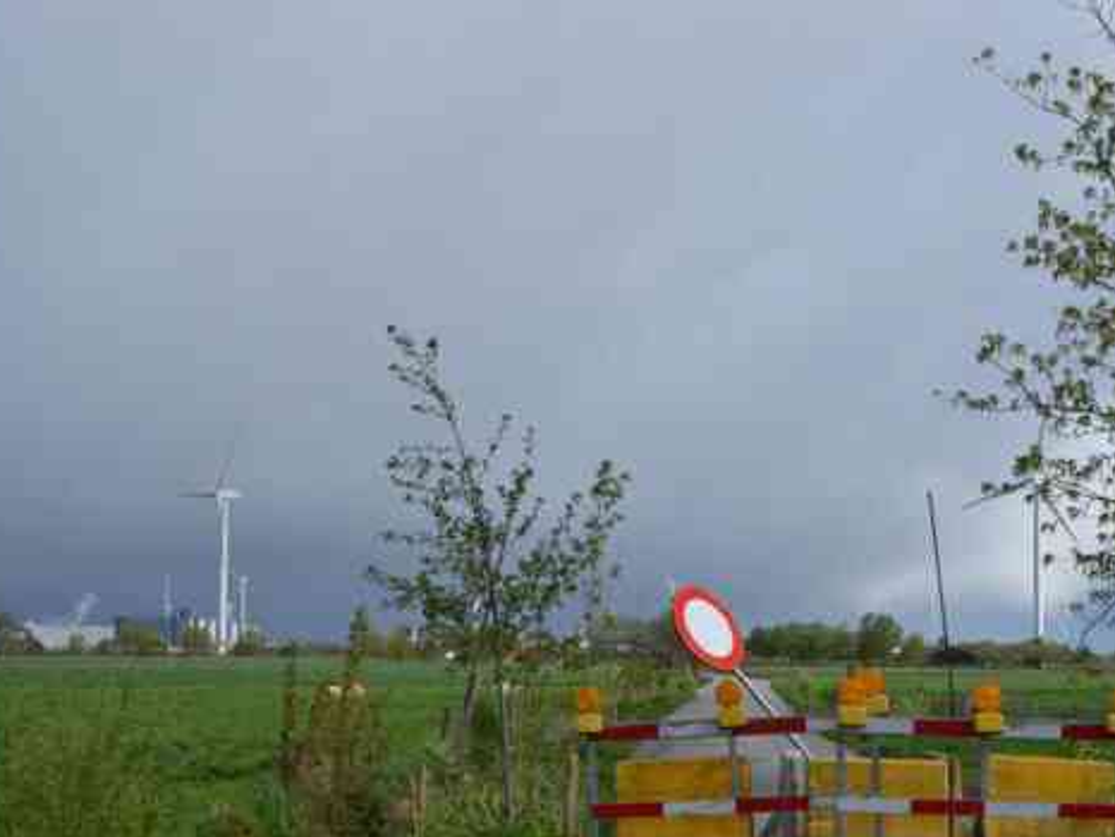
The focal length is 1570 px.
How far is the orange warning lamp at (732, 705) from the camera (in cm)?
1177.3
